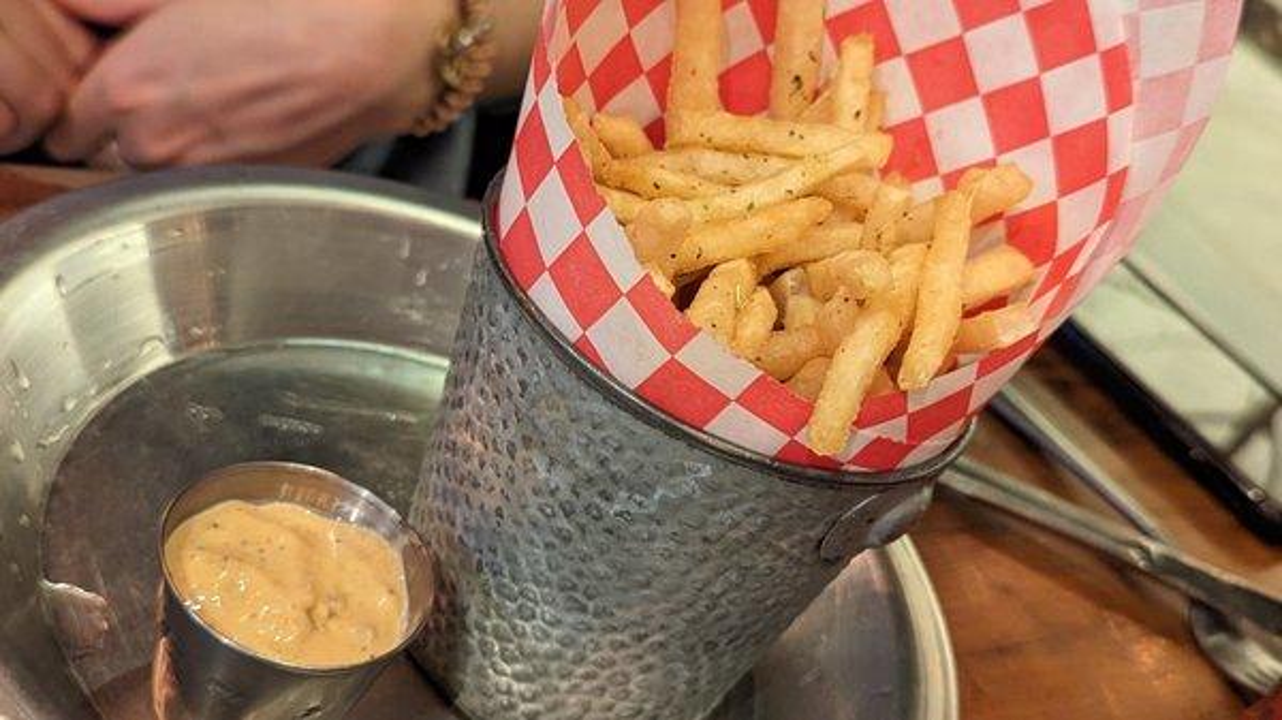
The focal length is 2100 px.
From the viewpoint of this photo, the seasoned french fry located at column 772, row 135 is 48.7 cm away.
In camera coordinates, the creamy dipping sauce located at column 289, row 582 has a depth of 48.9 cm.
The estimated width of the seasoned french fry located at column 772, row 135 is 0.8 cm.
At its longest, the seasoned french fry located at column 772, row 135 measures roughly 5.1 cm.
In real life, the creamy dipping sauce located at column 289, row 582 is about 5.9 cm long.
